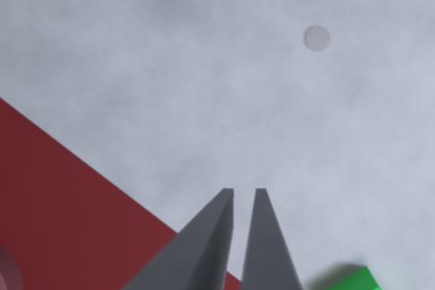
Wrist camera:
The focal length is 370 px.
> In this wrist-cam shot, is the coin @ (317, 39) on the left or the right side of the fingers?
Right.
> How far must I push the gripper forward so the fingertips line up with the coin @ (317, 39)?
Approximately 189 mm.
